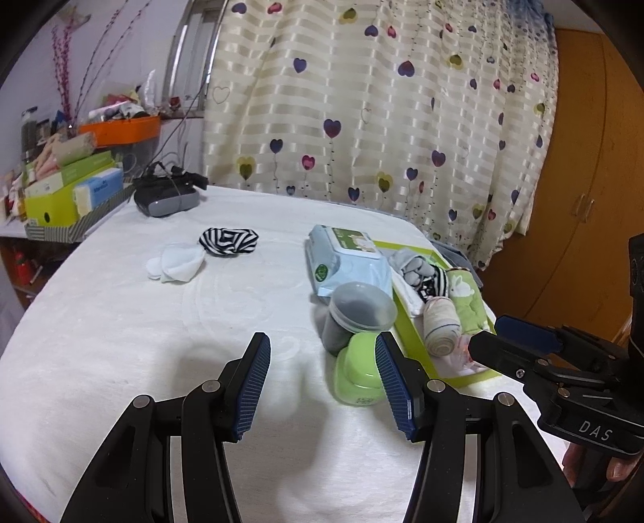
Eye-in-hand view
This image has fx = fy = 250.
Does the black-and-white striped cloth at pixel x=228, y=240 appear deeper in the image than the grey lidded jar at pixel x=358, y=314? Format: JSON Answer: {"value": true}
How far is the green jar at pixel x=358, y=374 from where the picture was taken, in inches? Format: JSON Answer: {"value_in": 7.1}
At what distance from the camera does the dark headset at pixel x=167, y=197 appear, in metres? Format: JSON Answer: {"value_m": 0.403}
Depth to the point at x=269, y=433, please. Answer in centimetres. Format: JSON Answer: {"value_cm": 17.2}
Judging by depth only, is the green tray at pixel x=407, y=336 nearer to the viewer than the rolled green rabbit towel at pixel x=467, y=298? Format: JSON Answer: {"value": true}
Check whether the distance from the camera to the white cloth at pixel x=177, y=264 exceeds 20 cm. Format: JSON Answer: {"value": true}
